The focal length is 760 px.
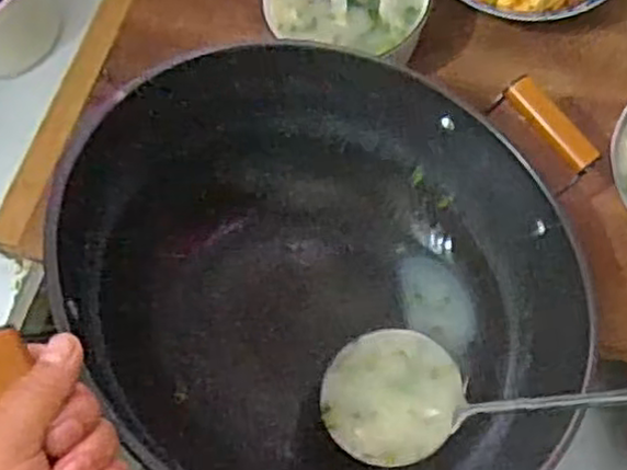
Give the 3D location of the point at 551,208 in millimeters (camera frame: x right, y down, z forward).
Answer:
(182, -20, 558)

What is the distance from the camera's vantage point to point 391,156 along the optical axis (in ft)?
2.006

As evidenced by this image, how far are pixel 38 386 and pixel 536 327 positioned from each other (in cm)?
34.8

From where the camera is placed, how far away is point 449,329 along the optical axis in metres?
0.607

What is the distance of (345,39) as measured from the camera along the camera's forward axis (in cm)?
65.9

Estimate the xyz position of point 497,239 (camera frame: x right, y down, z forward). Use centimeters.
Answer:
(14.7, 0.3, 58.8)

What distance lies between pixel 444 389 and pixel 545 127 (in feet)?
0.718

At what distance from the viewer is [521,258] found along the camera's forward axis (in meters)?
0.572

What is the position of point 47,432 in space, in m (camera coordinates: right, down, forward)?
(-0.107, 0.082, 0.342)

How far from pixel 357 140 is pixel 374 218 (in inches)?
2.50

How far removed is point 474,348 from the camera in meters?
0.581

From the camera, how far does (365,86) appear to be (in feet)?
1.958

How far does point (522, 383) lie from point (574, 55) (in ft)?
1.108

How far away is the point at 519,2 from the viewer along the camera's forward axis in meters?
0.670

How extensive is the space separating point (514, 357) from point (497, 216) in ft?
0.370

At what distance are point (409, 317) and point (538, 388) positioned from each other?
124 millimetres

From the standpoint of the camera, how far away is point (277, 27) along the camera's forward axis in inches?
26.57

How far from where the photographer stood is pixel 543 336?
0.549m
